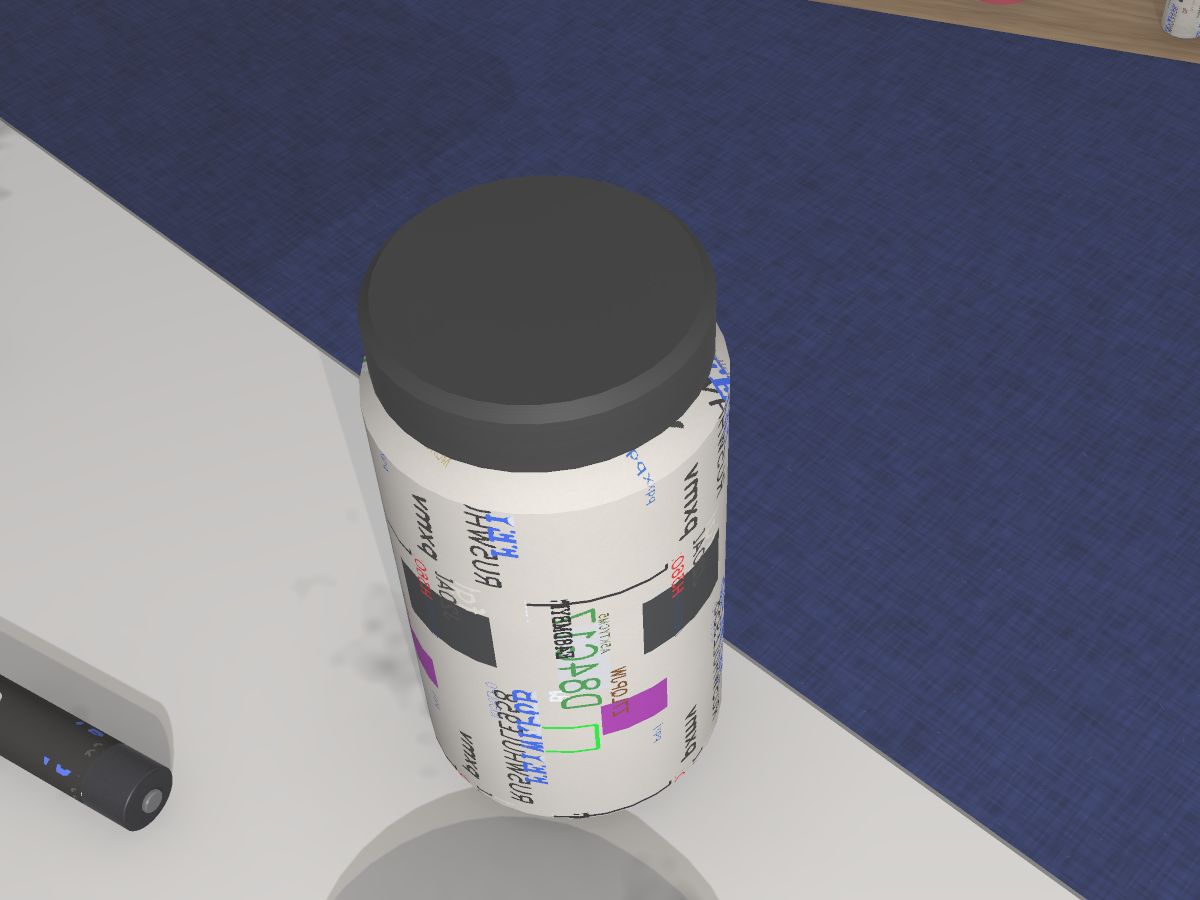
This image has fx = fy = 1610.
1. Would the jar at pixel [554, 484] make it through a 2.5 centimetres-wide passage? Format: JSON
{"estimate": false}
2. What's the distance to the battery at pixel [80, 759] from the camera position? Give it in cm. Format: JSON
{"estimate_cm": 32.7}
